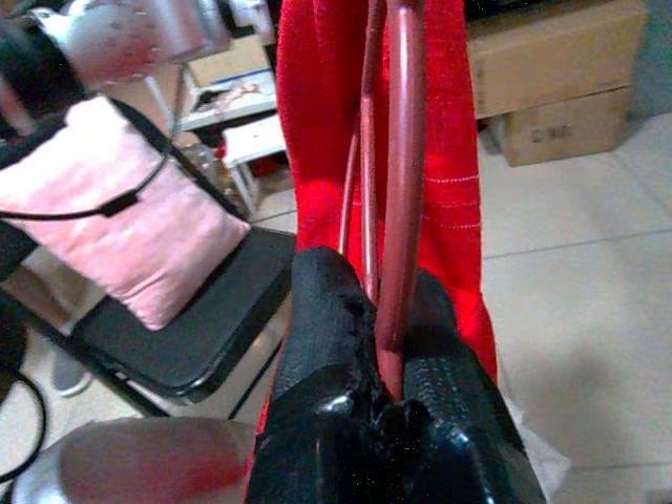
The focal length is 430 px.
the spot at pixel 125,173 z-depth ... 76 centimeters
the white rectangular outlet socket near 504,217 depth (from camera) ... No white rectangular outlet socket in this image
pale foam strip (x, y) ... Not visible
